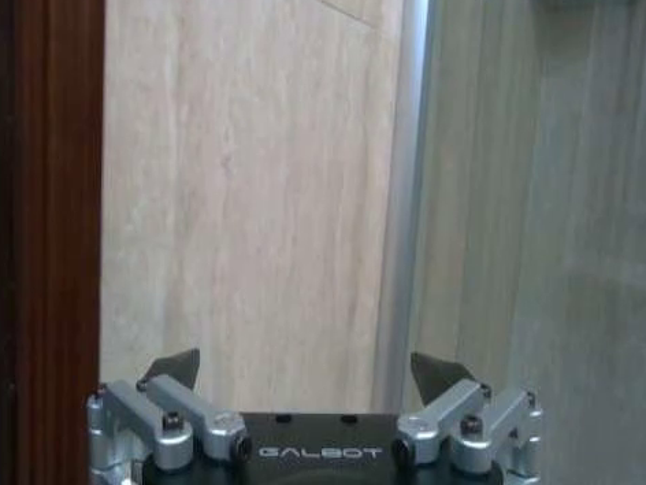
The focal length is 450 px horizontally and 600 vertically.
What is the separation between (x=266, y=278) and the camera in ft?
1.80

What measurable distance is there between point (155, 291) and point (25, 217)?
134mm

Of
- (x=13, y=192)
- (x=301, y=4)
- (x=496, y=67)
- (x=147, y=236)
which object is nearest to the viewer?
(x=13, y=192)

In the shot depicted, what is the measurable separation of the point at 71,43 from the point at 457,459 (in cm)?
34.5

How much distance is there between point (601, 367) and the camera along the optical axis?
0.61 meters

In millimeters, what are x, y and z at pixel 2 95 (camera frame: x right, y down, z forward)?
(-246, -85, 317)

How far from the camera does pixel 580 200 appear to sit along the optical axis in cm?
62.4

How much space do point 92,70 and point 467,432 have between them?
0.34 m

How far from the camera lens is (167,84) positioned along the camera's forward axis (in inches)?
16.15

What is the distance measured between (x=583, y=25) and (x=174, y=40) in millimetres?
540

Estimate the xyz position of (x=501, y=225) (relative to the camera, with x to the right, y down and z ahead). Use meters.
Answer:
(0.264, -0.021, 0.686)

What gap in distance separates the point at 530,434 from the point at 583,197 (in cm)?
55.3

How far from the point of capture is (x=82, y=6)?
32.6 centimetres

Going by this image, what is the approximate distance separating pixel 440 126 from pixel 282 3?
330mm

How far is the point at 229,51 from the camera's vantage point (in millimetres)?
460

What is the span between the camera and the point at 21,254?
0.33m

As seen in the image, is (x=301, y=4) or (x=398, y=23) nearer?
(x=301, y=4)

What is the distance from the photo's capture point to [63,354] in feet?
1.15

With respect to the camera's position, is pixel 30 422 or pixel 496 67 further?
pixel 496 67

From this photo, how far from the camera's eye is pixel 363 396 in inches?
30.07

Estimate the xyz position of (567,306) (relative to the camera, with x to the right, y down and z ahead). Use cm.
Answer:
(32.8, 6.3, 63.5)

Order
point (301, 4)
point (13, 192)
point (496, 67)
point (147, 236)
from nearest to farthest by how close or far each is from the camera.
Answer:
point (13, 192) → point (147, 236) → point (301, 4) → point (496, 67)

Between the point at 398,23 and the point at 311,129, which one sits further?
the point at 398,23
